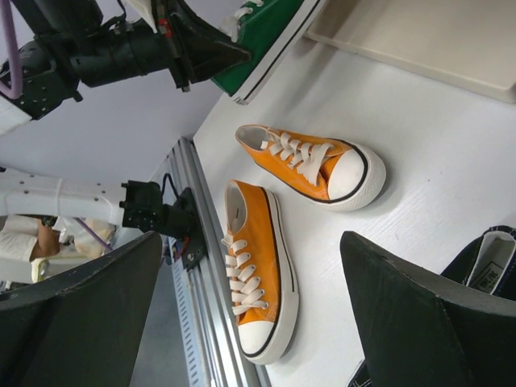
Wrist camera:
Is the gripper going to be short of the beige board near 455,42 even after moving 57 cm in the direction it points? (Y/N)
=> N
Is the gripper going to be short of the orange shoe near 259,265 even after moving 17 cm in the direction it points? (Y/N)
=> N
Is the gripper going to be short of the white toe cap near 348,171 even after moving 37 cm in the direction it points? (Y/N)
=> N
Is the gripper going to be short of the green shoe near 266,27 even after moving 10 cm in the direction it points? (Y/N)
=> Y
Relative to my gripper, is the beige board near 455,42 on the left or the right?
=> right
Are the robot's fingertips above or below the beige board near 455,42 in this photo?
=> below
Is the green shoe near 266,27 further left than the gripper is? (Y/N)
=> N
